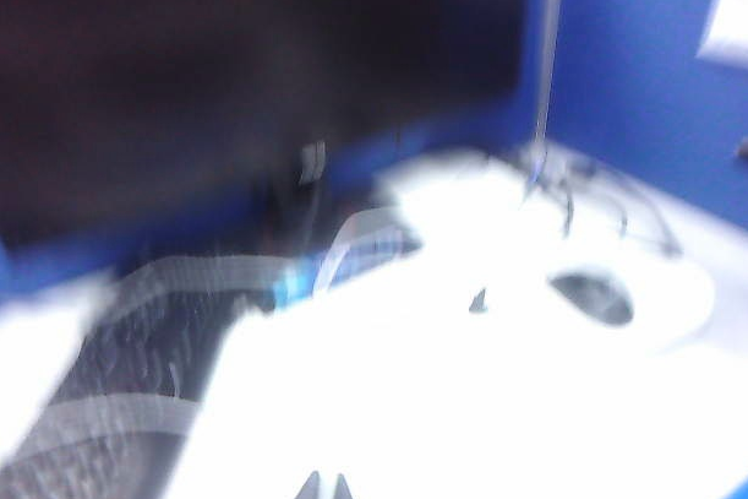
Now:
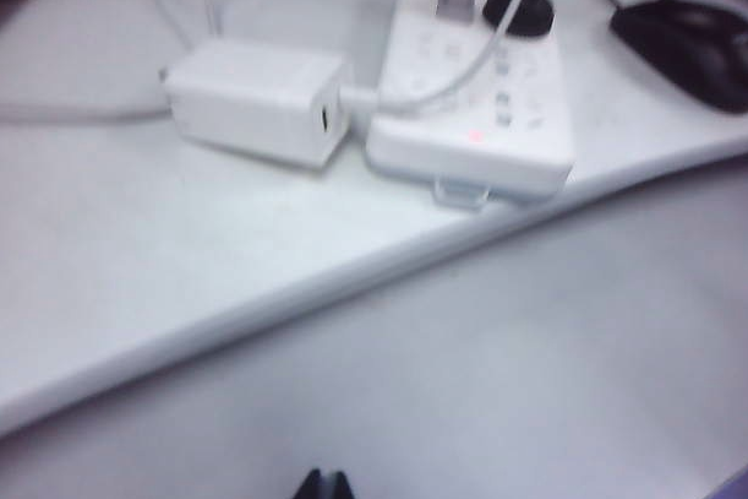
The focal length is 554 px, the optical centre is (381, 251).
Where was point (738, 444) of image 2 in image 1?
out of view
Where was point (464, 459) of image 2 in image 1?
out of view
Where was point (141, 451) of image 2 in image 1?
out of view
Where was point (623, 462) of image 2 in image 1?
out of view
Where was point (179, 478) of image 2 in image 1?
out of view
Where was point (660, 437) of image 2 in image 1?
out of view
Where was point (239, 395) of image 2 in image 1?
out of view
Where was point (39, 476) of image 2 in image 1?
out of view
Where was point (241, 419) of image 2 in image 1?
out of view
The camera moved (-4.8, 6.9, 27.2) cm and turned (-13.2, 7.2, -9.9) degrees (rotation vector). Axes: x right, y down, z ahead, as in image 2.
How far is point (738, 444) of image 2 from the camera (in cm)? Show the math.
In image 1: out of view, so can't triangulate
Estimated depth ≈ 24.1 cm
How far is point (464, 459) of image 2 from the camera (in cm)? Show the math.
In image 1: out of view, so can't triangulate
Estimated depth ≈ 22.1 cm
